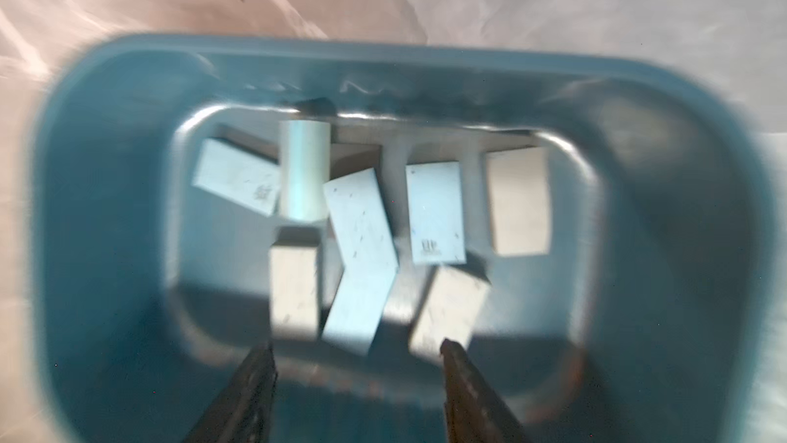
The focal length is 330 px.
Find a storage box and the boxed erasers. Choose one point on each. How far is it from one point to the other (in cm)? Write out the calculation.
Storage box: pixel (101, 217), depth ≈ 14.9 cm
Boxed erasers: pixel (435, 212), depth ≈ 15.5 cm
Offset in the image plane ≈ 15.3 cm
Depth offset = 15.5 − 14.9 = 0.6 cm
Straight-line distance = √(offset in the image plane² + depth offset²) = √(15.3² + 0.6²) = 15.3 cm
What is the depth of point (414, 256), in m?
0.159
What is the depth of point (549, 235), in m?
0.156
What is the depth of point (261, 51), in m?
0.105
